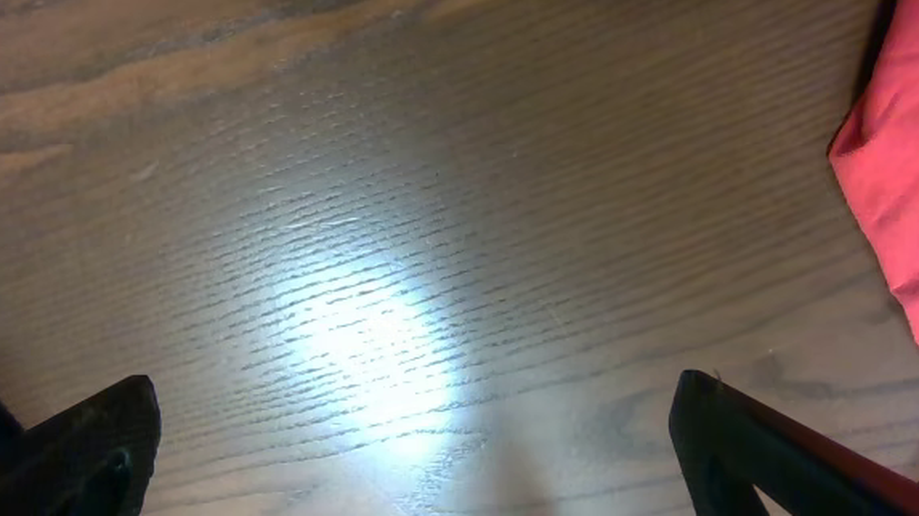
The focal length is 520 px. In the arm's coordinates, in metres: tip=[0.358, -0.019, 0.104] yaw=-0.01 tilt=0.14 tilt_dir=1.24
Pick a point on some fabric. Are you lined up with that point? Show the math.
Fabric: pixel (881, 145)
Going straight down, the gripper lands at: (399, 226)
Gap right in the picture: about 0.180 m
Gap up in the picture: about 0.034 m
Picture right, in the arm's axes = (cos(yaw), sin(yaw)) = (cos(-0.01), sin(-0.01)) = (1.000, -0.010)
Picture up, in the arm's axes = (-sin(yaw), cos(yaw)) = (0.010, 1.000)
Move = gap right * picture right + gap up * picture up = 0.180 * (1.000, -0.010) + 0.034 * (0.010, 1.000) = (0.180, 0.032) m
Goal = tip + move = (0.358, -0.019) + (0.180, 0.032) = (0.538, 0.013) m
Length of the move = sqrt(0.180^2 + 0.032^2) = 0.183 m
Lined up (within 0.02 m)? 0.183 >= 0.02, so no
